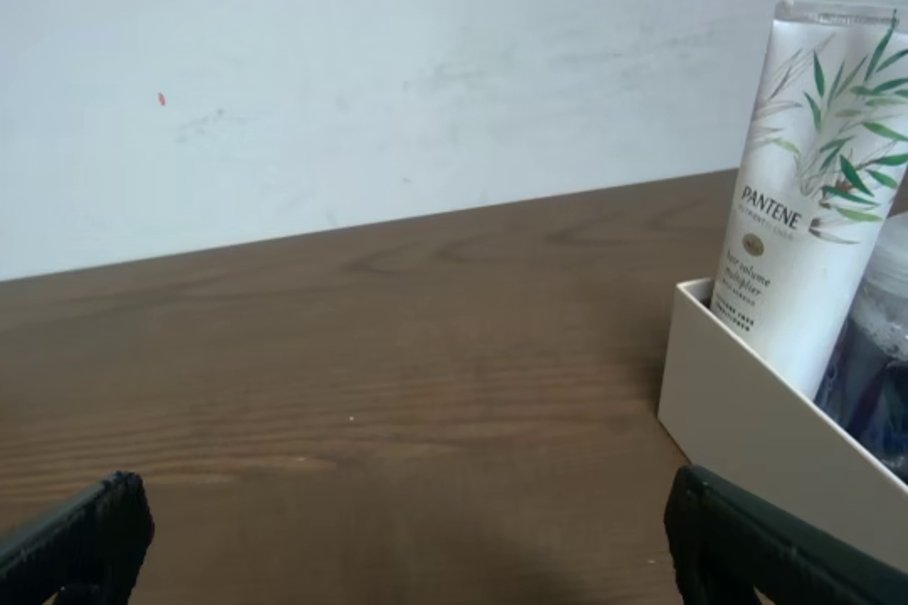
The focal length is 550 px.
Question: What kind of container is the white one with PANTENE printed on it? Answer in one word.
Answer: Tube

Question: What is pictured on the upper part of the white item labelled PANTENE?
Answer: Green leaves on stems

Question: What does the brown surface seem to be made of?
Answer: Wood or wood-look material

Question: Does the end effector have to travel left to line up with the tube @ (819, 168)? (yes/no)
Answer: No.

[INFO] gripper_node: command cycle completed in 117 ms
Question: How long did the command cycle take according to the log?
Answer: The command cycle took 117 ms.

